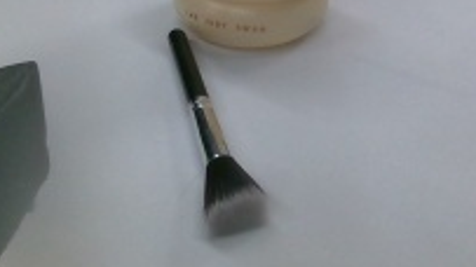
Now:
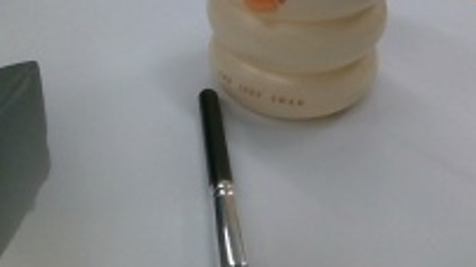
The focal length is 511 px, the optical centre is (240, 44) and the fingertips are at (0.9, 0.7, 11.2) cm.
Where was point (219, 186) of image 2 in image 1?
[196, 101]
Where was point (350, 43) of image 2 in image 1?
out of view
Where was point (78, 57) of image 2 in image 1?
[46, 18]
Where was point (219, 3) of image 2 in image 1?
out of view
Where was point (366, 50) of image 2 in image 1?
out of view
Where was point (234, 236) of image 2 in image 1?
[216, 135]
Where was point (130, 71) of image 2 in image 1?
[99, 24]
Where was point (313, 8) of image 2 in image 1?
out of view
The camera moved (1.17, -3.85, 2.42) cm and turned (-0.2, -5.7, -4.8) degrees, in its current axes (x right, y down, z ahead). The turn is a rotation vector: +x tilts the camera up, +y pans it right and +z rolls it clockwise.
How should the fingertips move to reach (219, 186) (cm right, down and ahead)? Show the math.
In image 1: (196, 101)
Lens distortion: small
Corrected for the turn = (196, 101) rotated by (0.2, 5.7, 4.8) degrees = (242, 97)
Parallax in y = 97 − 186 = -89 px
Pixels from centre = 97 − 44 = 53 px
Depth = (focal length × move down − pixels from centre × move ahead) ÷ parallax = (511 × (-3.85) − 53 × 2.42) ÷ (-89) = (-1967.35 − 128.26) ÷ (-89) = -2095.61 ÷ (-89) = 23.5 cm
Right of the camera = (x − centre x) × depth ÷ focal length = (219 − 240) × 23.5 ÷ 511 = -1.0 cm
Down from the camera = (y − centre y) × depth ÷ focal length = (186 − 44) × 23.5 ÷ 511 = 6.5 cm
From the fingertips = (right, down, depth) − fingertips = (-1.0, 6.5, 23.5) − (0.9, 0.7, 11.2) = (-1.9, 5.8, 12.3) cm
Would closing now pinch that exact spot? no
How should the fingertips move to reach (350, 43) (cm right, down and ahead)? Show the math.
In image 1: out of view, so can't triangulate
Estimated depth ≈ 26.2 cm
Right of the camera = (x − centre x) × depth ÷ focal length = (350 − 240) × 26.2 ÷ 511 = 5.6 cm
Down from the camera = (y − centre y) × depth ÷ focal length = (43 − 44) × 26.2 ÷ 511 = -0.1 cm
From the fingertips = (right, down, depth) − fingertips = (5.6, -0.1, 26.2) − (0.9, 0.7, 11.2) = (4.7, -0.8, 15.0) cm
Would closing now pinch that exact spot? no
